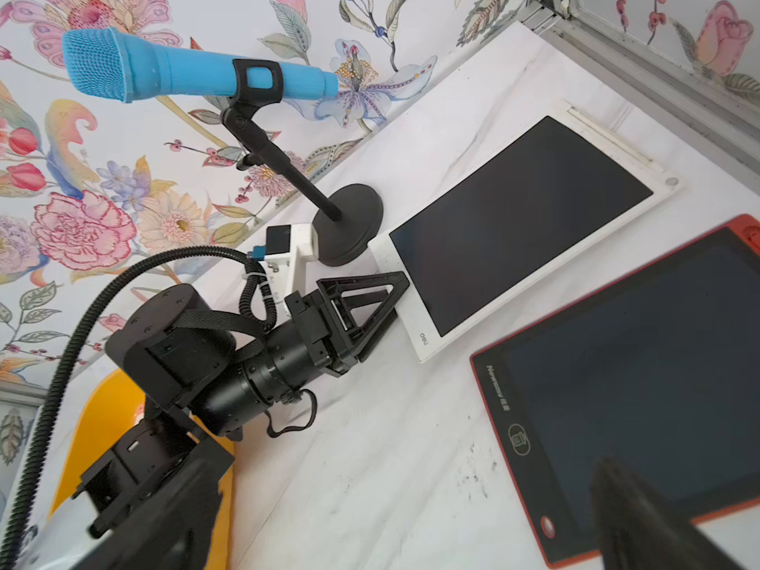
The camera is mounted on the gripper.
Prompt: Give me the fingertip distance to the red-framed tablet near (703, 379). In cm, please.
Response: 24.1 cm.

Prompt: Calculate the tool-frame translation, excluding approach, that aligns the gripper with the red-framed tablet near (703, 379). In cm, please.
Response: Right 19.4 cm / down 7.2 cm.

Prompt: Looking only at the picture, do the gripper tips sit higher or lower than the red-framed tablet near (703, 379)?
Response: Lower.

